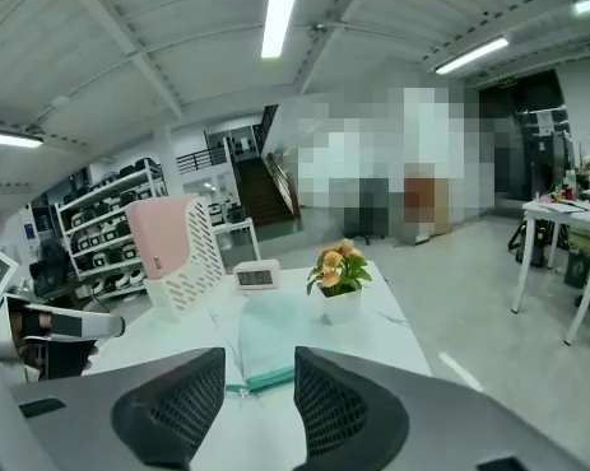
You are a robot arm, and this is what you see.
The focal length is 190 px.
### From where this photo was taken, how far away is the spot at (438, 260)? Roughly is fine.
roughly 7 ft

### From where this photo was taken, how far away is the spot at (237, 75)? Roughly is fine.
roughly 7 ft

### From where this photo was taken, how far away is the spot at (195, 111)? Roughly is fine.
roughly 8 ft

